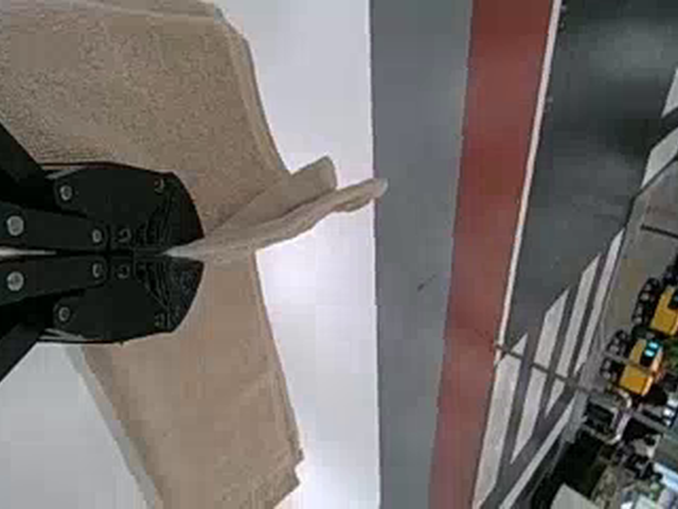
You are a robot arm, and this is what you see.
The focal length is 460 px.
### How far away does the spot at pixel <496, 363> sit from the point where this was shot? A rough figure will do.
approx. 12 ft

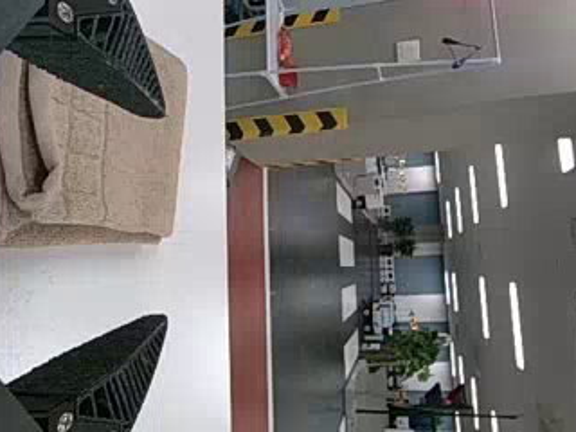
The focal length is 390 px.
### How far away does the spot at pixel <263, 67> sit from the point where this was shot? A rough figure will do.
approx. 8 ft

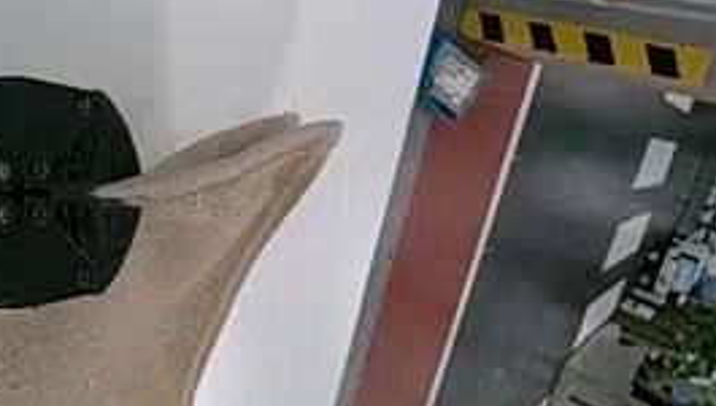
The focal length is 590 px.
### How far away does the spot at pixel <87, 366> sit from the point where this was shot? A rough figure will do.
approx. 1 ft

